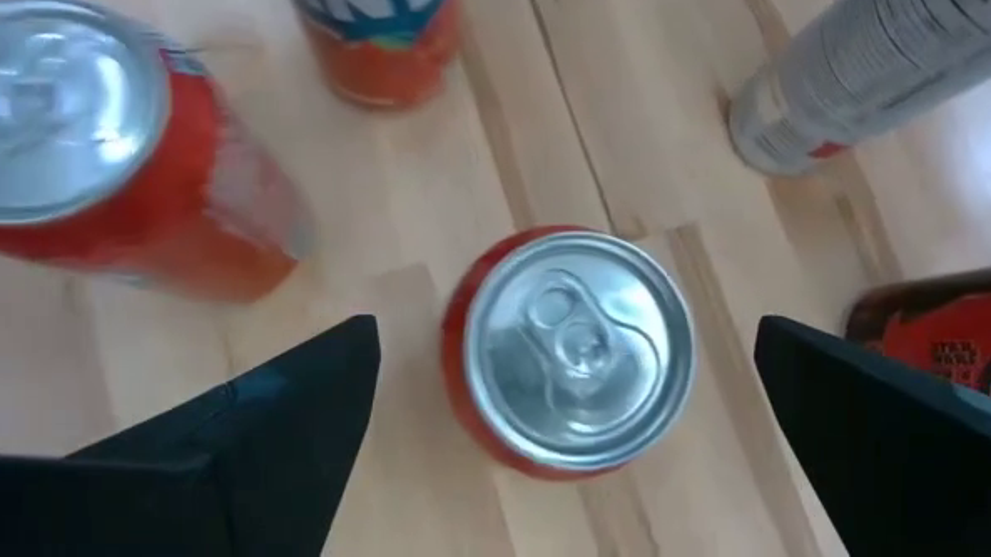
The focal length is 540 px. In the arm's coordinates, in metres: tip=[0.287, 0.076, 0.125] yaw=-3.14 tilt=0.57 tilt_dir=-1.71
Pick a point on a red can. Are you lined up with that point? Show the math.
Red can: at (572, 352)
Spot straight below the gripper: (570, 345)
Offset right in the picture ~ 0.000 m
Offset up in the picture ~ -0.001 m
Picture right, in the arm's axes = (cos(yaw), sin(yaw)) = (cos(-3.14), sin(-3.14)) = (-1.000, -0.002)
Picture up, in the arm's axes = (-sin(yaw), cos(yaw)) = (0.002, -1.000)
Move = offset right * picture right + offset up * picture up = 0.000 * (-1.000, -0.002) + (-0.001) * (0.002, -1.000) = (0.000, 0.001) m
Target = tip + move = (0.287, 0.076) + (0.000, 0.001) = (0.287, 0.077) m
Distance to move = sqrt(0.000**2 + 0.001**2) = 0.001 m
Lined up (within 0.02 m)? 0.001 < 0.02, so yes
